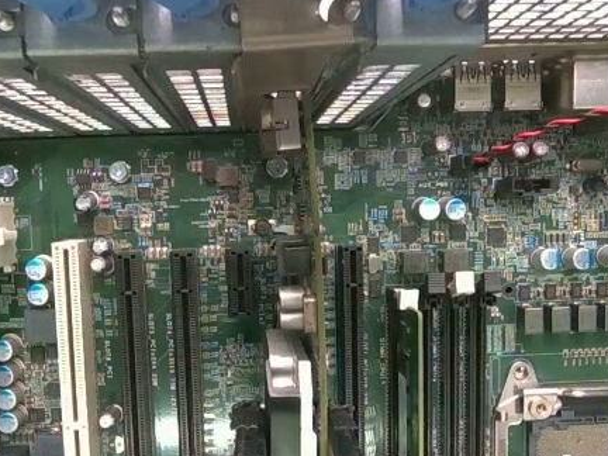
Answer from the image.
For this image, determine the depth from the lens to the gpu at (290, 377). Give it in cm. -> 13.8 centimeters
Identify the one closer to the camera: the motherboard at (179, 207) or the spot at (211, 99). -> The spot at (211, 99)
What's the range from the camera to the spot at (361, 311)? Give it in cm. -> 20.9 centimeters
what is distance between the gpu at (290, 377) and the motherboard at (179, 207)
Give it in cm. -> 9.1 centimeters
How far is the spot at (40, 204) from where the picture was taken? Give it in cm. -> 19.9 centimeters
